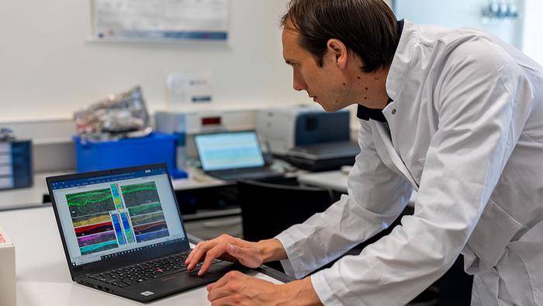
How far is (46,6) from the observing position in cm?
312

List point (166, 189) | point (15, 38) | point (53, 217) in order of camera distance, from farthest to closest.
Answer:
1. point (15, 38)
2. point (53, 217)
3. point (166, 189)

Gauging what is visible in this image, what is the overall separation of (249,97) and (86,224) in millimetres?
2469

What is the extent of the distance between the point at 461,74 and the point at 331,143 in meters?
2.35

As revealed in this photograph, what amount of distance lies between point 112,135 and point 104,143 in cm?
14

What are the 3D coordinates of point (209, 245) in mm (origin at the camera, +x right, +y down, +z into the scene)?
(-133, 198, 1436)

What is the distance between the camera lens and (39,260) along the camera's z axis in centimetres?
152

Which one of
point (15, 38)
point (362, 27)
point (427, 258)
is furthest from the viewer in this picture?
point (15, 38)

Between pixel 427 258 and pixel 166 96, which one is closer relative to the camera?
pixel 427 258

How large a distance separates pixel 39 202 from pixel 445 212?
200cm

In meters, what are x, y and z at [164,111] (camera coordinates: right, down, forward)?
(-0.55, -0.21, 3.42)

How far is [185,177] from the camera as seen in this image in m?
3.08

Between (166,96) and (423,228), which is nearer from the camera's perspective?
(423,228)

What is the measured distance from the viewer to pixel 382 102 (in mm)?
1400

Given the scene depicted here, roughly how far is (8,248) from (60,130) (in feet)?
6.87

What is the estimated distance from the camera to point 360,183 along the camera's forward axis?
1557 millimetres

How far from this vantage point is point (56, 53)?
3.18m

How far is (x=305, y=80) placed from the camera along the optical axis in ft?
4.48

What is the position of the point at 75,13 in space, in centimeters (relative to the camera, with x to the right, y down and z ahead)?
(-94, -67, 320)

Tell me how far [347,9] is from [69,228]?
72 cm

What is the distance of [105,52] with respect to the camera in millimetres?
3322

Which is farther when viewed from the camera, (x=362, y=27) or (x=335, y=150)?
(x=335, y=150)

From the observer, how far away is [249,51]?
3.77 m
